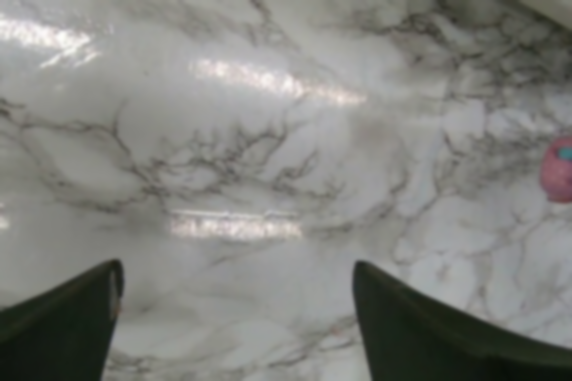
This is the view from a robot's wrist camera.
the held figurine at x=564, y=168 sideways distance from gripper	17.1 centimetres to the right
